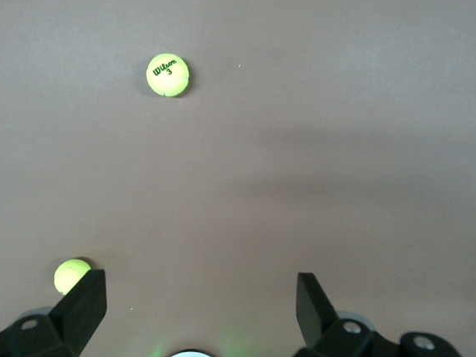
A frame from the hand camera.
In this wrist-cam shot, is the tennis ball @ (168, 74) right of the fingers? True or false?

False.

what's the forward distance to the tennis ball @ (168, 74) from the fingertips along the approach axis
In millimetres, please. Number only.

361

